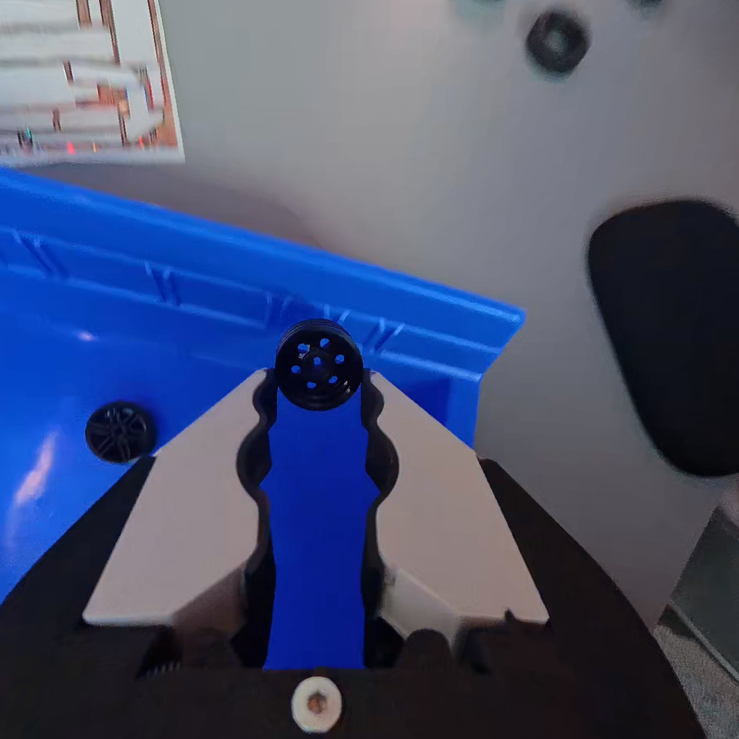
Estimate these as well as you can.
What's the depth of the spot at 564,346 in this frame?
11.7 inches
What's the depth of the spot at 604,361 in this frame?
11.9 inches
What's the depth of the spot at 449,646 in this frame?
2.3 inches
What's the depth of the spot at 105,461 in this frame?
7.7 inches
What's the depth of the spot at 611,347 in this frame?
12.1 inches
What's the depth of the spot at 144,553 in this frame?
2.6 inches
